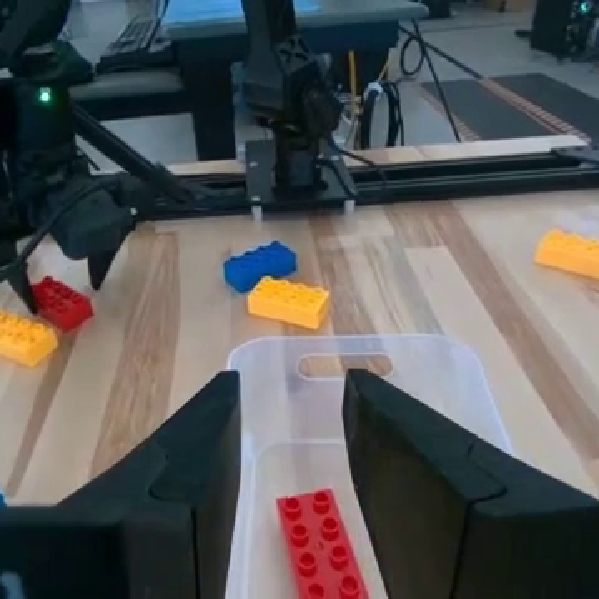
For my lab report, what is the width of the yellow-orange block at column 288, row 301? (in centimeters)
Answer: 3.5 centimeters
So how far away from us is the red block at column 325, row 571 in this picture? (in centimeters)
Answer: 26.5 centimeters
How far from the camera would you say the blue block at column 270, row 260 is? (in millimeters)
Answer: 516 millimeters
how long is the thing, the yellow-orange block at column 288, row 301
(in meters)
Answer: 0.067 meters
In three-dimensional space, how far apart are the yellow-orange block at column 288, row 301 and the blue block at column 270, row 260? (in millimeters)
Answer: 71 millimeters
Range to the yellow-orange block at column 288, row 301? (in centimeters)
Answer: 45.9 centimeters
